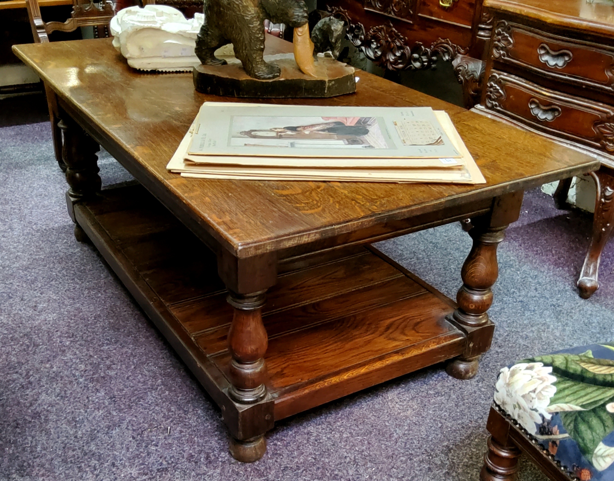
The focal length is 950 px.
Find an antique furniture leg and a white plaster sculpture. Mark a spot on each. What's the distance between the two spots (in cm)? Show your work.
Antique furniture leg: at (247, 353), depth ≈ 184.4 cm
White plaster sculpture: at (156, 38), depth ≈ 244.4 cm
Offset across the image ≈ 78.4 cm
Depth offset = 244.4 - 184.4 = 60.0 cm
Straight-line distance = √(offset across the image² + depth offset²) = √(78.4² + 60.0²) = 98.7 cm
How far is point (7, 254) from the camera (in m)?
2.661
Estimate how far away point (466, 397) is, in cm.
214.8
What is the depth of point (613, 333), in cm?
240.9
